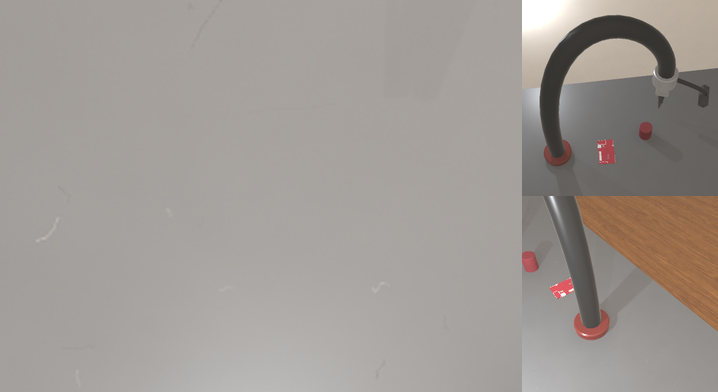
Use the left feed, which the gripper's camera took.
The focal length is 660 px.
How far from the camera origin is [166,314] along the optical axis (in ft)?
0.642

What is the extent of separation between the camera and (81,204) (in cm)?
18.5

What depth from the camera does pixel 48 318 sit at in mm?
203

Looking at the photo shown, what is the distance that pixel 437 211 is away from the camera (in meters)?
0.168

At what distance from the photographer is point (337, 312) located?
18.6 centimetres
